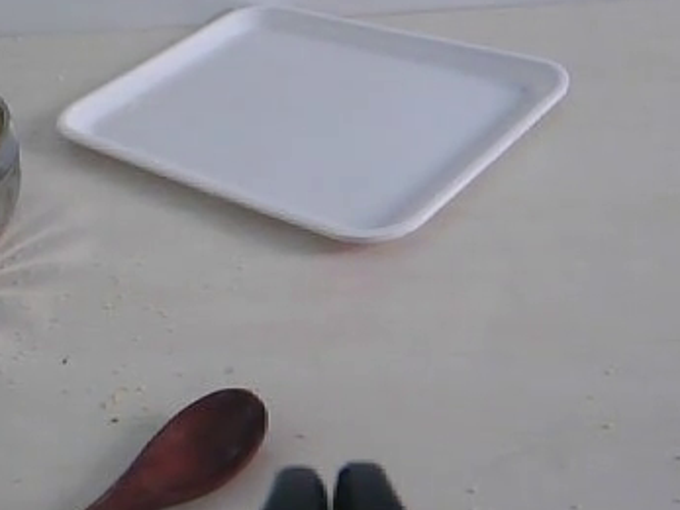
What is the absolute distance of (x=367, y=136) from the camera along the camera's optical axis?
539 millimetres

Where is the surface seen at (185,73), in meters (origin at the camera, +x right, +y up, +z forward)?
(-0.101, 0.118, 0.634)

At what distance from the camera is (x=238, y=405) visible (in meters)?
0.37

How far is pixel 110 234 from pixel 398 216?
5.85 inches

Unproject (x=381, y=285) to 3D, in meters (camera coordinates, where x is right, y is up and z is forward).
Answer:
(0.019, -0.014, 0.435)

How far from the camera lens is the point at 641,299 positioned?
0.41 metres

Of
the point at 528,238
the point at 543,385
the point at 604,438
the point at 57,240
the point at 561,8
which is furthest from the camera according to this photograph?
the point at 561,8

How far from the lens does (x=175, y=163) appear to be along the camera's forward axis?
0.54 metres

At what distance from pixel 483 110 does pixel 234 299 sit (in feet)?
0.64

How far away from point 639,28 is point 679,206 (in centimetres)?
19.3

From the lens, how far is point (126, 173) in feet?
1.78

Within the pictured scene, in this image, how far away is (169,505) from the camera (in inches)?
13.59

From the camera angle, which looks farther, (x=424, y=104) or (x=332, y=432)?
(x=424, y=104)

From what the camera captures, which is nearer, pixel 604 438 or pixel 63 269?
pixel 604 438

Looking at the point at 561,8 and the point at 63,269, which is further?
the point at 561,8

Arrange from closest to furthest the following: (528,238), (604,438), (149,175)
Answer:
(604,438) < (528,238) < (149,175)

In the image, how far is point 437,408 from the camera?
37.0 cm

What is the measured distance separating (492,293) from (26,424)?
7.97 inches

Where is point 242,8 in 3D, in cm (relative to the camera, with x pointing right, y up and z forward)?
(-6.9, 17.3, 68.5)

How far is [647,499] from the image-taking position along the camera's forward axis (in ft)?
1.07

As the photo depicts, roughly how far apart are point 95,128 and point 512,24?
0.898 ft

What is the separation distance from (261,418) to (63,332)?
121 millimetres

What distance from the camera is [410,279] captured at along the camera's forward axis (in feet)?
1.43
